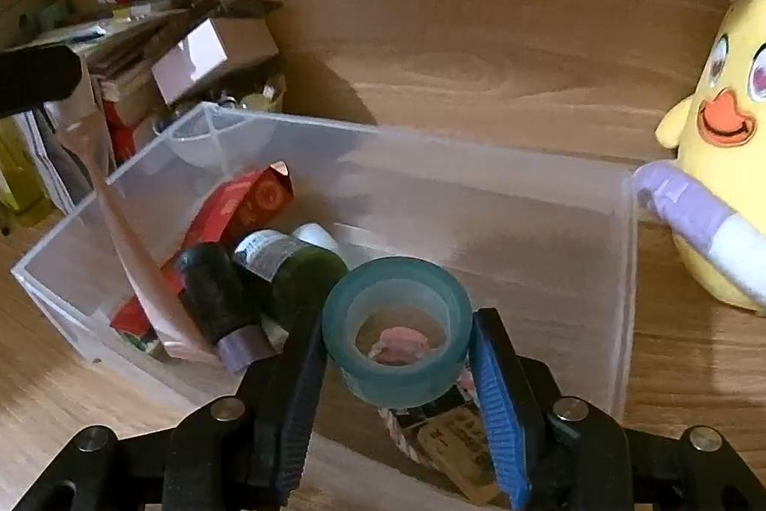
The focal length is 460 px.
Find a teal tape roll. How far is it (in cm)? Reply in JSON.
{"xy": [395, 280], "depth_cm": 12.1}
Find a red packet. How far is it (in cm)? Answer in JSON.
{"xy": [242, 207], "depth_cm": 24.5}
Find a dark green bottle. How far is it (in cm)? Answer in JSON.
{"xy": [288, 274], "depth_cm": 19.6}
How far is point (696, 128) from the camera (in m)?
0.20
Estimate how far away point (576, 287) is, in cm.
23.4
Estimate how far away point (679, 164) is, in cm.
21.1
